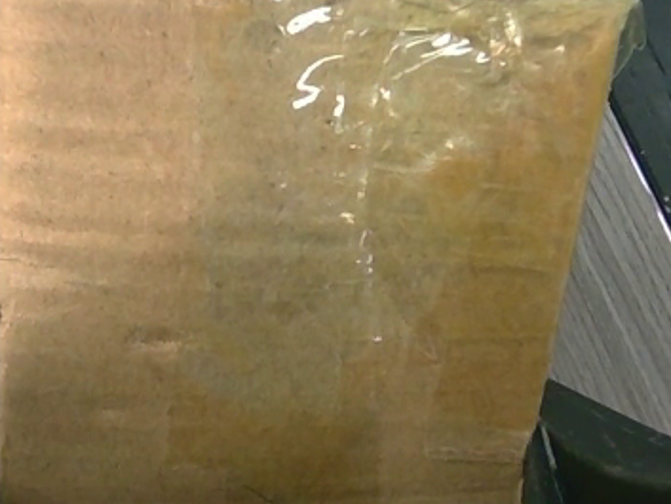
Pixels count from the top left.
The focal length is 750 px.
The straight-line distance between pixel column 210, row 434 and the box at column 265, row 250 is 2 cm.
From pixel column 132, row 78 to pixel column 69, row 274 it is 2 cm.
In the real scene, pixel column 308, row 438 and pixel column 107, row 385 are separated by 2 cm, point to point.
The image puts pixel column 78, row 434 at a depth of 8 cm.
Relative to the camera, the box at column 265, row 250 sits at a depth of 8 cm.
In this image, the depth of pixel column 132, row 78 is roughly 7 cm.
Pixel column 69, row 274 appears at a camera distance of 7 cm.
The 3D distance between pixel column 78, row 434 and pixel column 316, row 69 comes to 4 cm.
